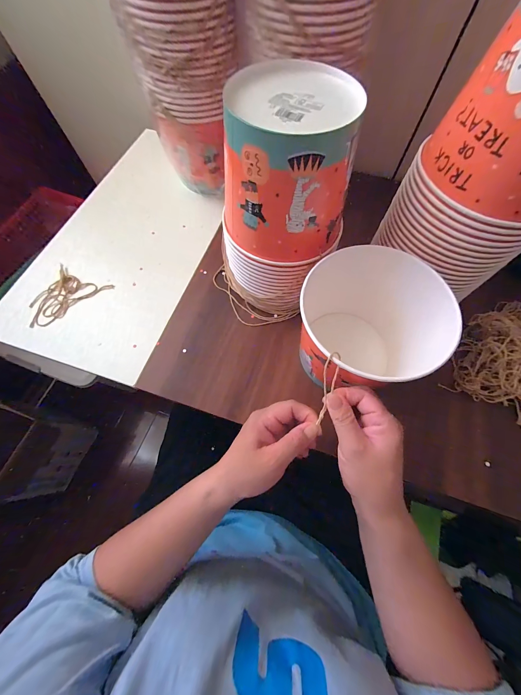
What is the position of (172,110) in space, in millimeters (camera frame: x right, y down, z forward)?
(-138, -370, 405)

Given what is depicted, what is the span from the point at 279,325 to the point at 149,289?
9.09 inches

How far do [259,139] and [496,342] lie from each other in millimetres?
390

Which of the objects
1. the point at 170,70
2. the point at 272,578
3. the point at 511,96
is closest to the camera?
the point at 511,96

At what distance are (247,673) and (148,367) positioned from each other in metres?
0.33

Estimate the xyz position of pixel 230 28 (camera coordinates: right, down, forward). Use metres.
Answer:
(-0.039, -0.416, 0.338)

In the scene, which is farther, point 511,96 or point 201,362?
point 201,362

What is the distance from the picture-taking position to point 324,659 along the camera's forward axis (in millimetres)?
219

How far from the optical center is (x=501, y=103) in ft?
0.68

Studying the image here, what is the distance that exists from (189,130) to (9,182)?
0.78m

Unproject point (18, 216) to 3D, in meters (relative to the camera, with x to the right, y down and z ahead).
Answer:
(-0.733, -0.397, 0.785)

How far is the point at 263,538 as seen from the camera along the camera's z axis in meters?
0.39

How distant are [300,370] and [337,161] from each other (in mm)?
249

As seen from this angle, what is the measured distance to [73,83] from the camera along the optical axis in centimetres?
80.3

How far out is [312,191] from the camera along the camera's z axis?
253 mm

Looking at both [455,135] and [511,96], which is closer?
[511,96]

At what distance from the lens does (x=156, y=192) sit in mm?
547

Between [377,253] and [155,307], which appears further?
[155,307]

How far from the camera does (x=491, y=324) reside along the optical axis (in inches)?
14.66

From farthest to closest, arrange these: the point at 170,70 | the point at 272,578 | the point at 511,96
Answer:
the point at 170,70 > the point at 272,578 > the point at 511,96

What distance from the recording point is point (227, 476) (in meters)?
0.25

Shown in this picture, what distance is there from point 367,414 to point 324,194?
8.82 inches

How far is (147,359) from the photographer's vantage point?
39.2cm
